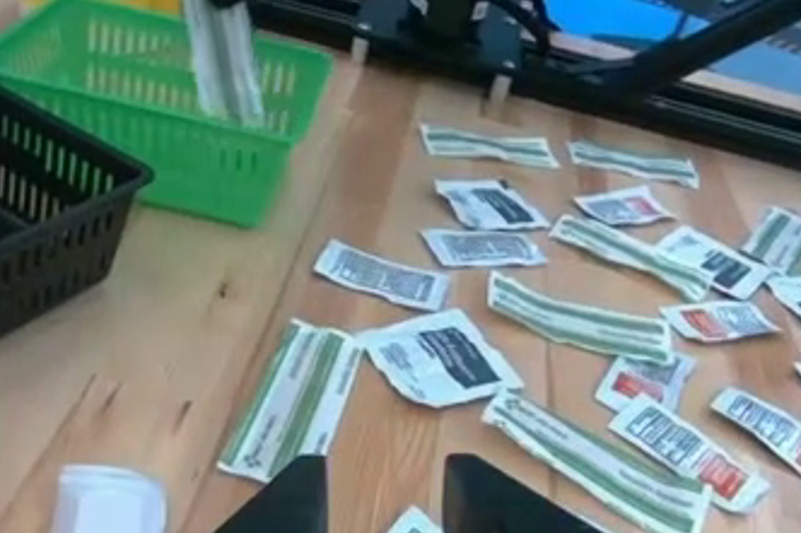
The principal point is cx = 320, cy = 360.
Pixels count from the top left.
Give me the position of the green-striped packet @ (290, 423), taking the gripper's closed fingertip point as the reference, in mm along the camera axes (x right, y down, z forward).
-21, 5, 186
